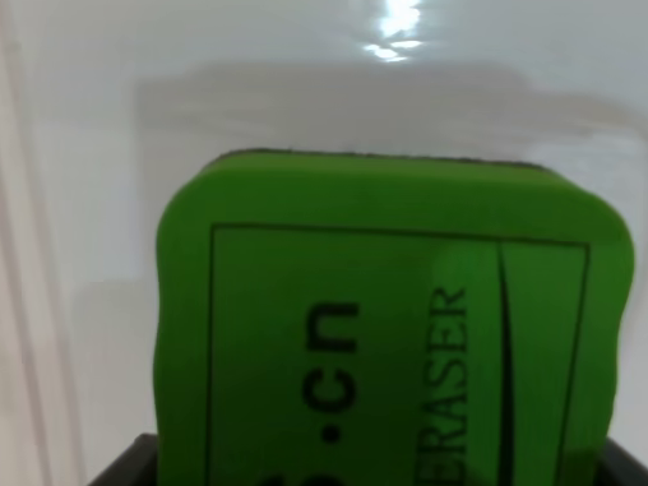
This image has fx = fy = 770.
How far is the surface at <143, 273> to the surface at <603, 3>? [inches] Number only.
5.8
Is the surface at <146, 420> at less than 7 inches from the camera?
nope
How far back from the lens is the surface at <603, 3>? [inches] Number only.
8.1
Could you work out the distance between the surface at <146, 420> and the surface at <500, 143>? [inches] Number only.
5.2
Say the depth of the surface at <329, 75>. [inches] Number only.
8.3
Depth to the surface at <143, 273>, please. [inches] Number only.
8.9
Determine whether the surface at <500, 143> is located at a distance greater than 6 inches from the camera.
yep
